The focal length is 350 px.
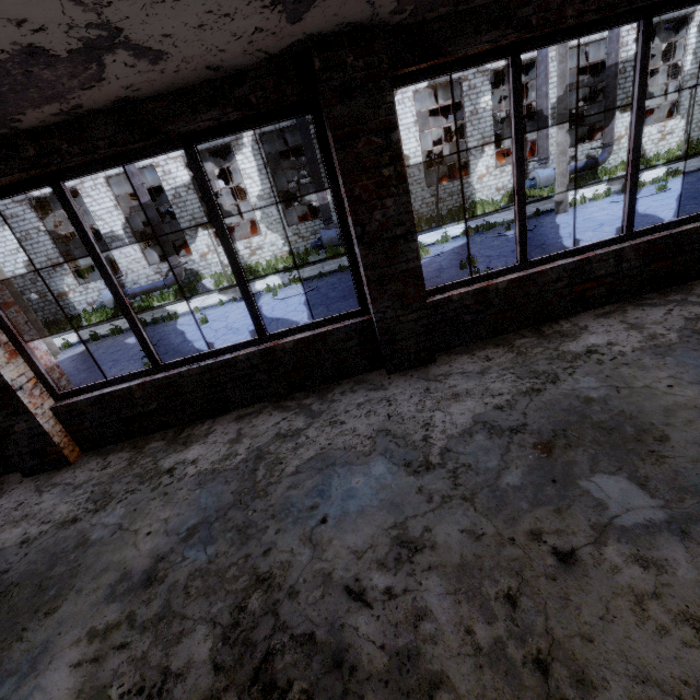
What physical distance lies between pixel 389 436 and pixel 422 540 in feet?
3.47

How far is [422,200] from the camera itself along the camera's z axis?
22.1 metres

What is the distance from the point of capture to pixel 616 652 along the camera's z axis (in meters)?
1.57

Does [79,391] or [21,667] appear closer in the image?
[21,667]

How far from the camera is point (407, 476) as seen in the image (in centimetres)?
276

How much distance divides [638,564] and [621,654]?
48 cm

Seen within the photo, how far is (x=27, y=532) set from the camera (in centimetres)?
330

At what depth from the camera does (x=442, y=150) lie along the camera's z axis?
123ft

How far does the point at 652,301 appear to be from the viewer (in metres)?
4.19

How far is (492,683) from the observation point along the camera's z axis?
158cm

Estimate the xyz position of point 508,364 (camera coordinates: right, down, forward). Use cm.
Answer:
(170, 16, 377)

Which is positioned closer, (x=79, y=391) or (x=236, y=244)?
(x=79, y=391)

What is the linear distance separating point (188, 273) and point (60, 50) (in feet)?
72.8

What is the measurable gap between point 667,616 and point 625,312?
137 inches

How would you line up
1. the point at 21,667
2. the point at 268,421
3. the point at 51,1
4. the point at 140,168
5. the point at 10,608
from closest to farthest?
the point at 51,1, the point at 21,667, the point at 10,608, the point at 268,421, the point at 140,168

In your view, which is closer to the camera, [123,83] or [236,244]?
[123,83]

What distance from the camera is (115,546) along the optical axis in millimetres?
2869

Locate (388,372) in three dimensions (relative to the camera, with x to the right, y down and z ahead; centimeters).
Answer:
(46, 27, 416)

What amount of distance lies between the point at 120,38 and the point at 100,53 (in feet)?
0.67

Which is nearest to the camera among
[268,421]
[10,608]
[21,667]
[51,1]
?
[51,1]

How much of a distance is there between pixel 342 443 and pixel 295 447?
1.58 ft

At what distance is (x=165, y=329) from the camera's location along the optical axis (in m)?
13.9

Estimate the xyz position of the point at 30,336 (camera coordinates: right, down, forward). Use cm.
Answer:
(-373, -16, 408)
